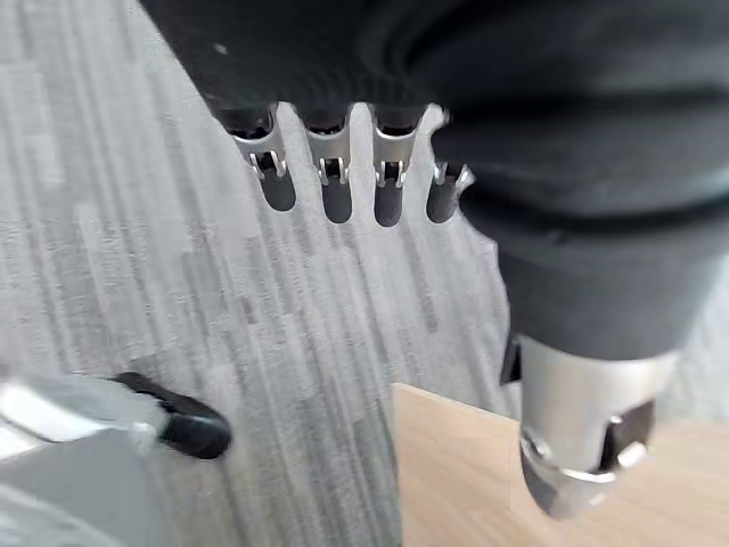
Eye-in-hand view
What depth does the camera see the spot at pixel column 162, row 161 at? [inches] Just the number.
21.8
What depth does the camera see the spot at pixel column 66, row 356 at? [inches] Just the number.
18.8
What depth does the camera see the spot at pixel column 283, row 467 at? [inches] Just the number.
22.4
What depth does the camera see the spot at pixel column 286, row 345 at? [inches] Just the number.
23.4
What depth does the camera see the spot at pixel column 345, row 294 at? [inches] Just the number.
25.5
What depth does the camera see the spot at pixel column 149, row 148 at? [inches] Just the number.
21.6
